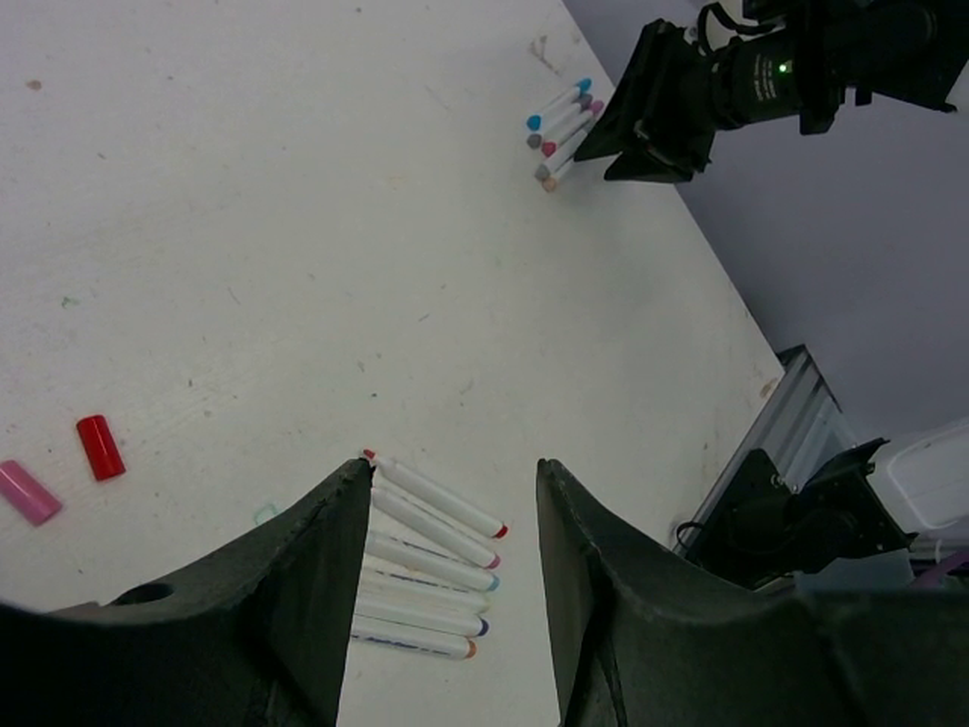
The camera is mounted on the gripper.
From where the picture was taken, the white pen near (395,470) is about 14.5 in away.
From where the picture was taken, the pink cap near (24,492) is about 10.3 in away.
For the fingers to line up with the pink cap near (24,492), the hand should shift 7.9 in to the left.
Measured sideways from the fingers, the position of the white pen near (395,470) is 2.1 in to the left.
